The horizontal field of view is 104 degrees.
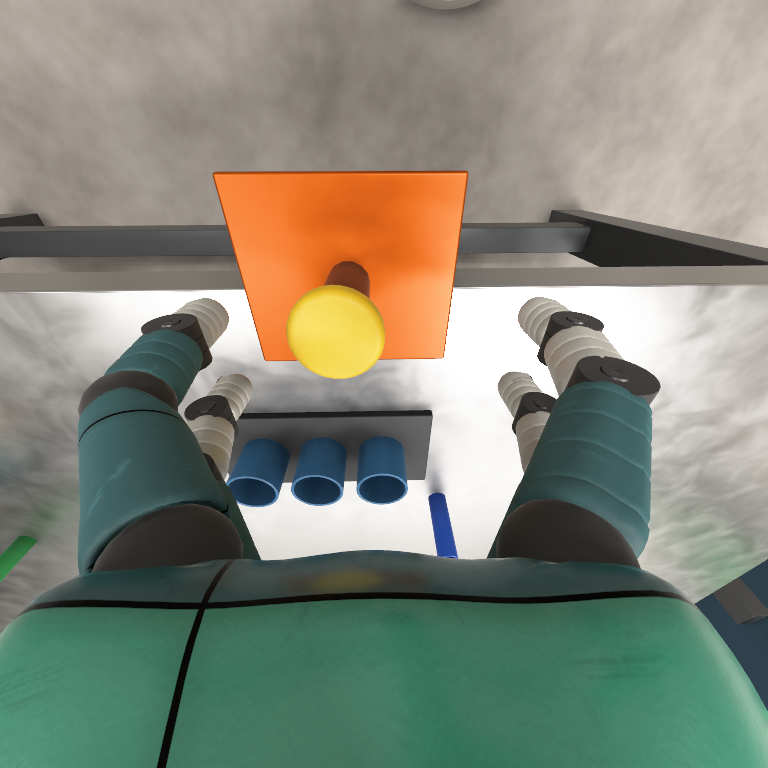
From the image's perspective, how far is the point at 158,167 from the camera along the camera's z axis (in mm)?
829

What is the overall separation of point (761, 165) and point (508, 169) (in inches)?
28.87

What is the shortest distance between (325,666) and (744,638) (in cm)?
290.4

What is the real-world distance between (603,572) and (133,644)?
0.160ft

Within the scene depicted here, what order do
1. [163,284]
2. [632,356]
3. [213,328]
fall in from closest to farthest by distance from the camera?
[213,328] < [163,284] < [632,356]

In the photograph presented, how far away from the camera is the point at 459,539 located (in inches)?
17.49

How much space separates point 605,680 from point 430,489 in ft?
1.184

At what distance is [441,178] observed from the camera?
163mm

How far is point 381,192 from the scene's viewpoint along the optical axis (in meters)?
0.166

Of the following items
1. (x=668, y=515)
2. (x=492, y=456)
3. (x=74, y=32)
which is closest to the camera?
(x=492, y=456)

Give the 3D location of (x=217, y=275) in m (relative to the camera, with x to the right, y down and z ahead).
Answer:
(-0.137, -0.090, 0.245)

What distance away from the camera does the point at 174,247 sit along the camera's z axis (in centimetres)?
74.9

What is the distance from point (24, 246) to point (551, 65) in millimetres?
1380

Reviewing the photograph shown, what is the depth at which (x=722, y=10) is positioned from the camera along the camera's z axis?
0.682 meters

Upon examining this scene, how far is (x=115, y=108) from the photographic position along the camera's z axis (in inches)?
29.78

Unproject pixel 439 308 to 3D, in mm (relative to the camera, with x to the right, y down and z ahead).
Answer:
(39, -53, 207)

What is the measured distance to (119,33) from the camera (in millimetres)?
683

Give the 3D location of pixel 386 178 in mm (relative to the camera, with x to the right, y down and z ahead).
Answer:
(1, -112, 162)

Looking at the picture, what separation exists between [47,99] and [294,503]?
1190 millimetres

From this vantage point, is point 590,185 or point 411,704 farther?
point 590,185

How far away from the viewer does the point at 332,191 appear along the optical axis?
0.543 feet

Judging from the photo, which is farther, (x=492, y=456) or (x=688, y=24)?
(x=688, y=24)
